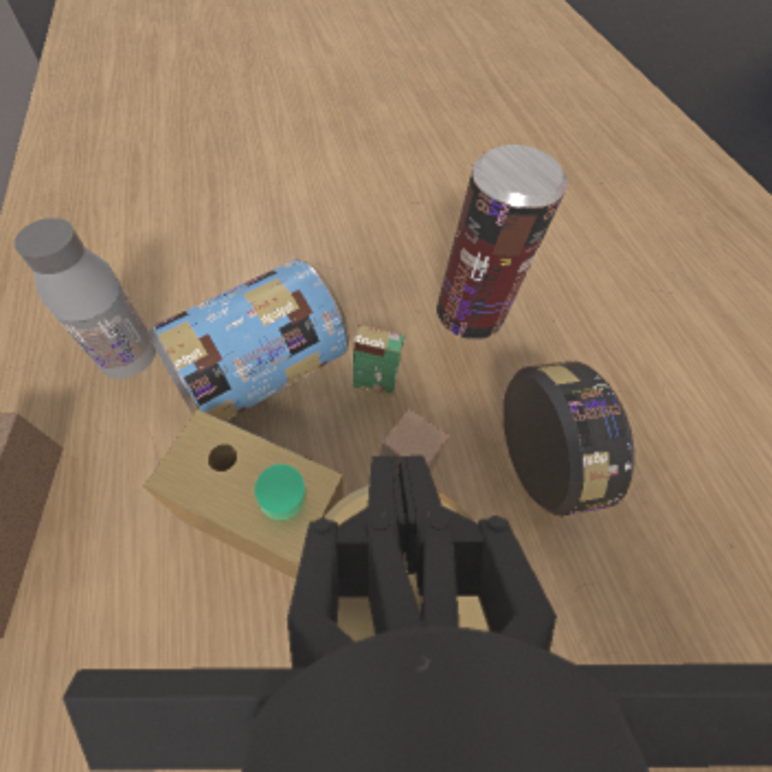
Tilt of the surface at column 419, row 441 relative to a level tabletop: 0 deg
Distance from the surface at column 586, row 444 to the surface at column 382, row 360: 12 centimeters
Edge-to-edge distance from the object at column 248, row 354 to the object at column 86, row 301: 2 centimeters
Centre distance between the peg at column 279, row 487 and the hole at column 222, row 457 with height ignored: 4 centimeters
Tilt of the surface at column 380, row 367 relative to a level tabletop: 90 deg
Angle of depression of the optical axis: 61 deg
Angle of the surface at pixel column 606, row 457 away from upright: 52 deg
